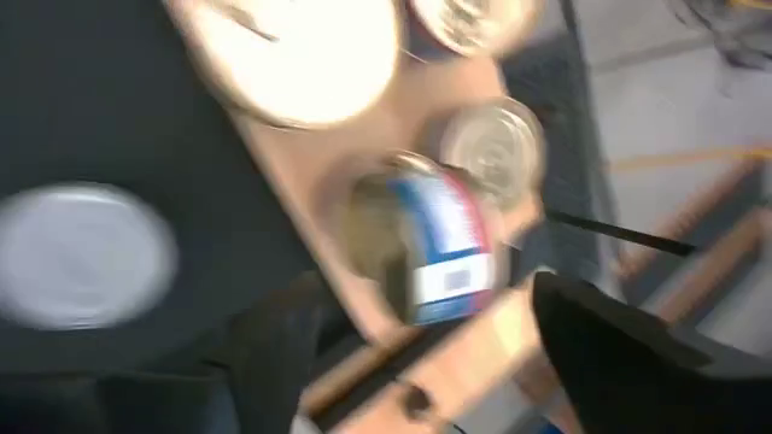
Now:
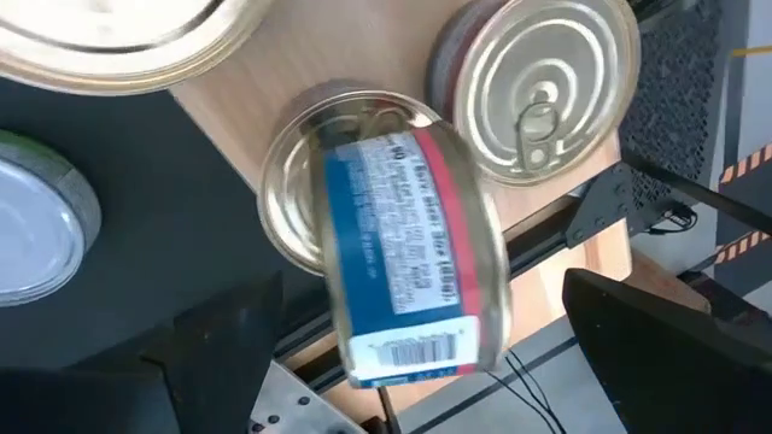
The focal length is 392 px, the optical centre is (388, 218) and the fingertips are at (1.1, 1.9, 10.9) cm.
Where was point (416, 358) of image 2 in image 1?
[456, 284]
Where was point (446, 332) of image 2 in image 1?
[472, 264]
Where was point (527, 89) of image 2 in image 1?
[486, 159]
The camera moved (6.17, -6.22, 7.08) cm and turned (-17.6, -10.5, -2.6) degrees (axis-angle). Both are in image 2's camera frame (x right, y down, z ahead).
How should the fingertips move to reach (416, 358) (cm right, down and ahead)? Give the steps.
Match in image 1: (456, 284)
Lens distortion: small
With the camera's turn undone = (456, 284) rotated by (17.6, 10.5, 2.6) degrees = (533, 167)
Shift in y = 167 − 358 = -191 px
Pixels from centre = 167 − 218 = -51 px
Depth = (focal length × move down − pixels from centre × move ahead) / shift = (392 × (-6.22) − (-51) × 7.08) / (-191) = (-2438.24 − (-361.08)) / (-191) = -2077.16 / (-191) = 10.9 cm
Right of the camera = (x − centre x) × depth / focal length = (416 − 388) × 10.9 / 392 = 0.8 cm
Down from the camera = (y − centre y) × depth / focal length = (358 − 218) × 10.9 / 392 = 3.9 cm
Offset = (right, down, depth) − fingertips = (0.8, 3.9, 10.9) − (1.1, 1.9, 10.9) = (-0.3, 2.0, 0.0) cm
Between the fingers? no
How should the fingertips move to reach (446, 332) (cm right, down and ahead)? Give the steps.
Match in image 1: (472, 264)
Lens distortion: small
With the camera's turn undone = (472, 264) rotated by (17.6, 10.5, 2.6) degrees = (553, 147)
Shift in y = 147 − 332 = -185 px
Pixels from centre = 147 − 218 = -71 px
Depth = (focal length × move down − pixels from centre × move ahead) / shift = (392 × (-6.22) − (-71) × 7.08) / (-185) = (-2438.24 − (-502.68)) / (-185) = -1935.56 / (-185) = 10.5 cm
Right of the camera = (x − centre x) × depth / focal length = (446 − 388) × 10.5 / 392 = 1.6 cm
Down from the camera = (y − centre y) × depth / focal length = (332 − 218) × 10.5 / 392 = 3.1 cm
Offset = (right, down, depth) − fingertips = (1.6, 3.1, 10.5) − (1.1, 1.9, 10.9) = (0.5, 1.2, -0.4) cm
Between the fingers? yes
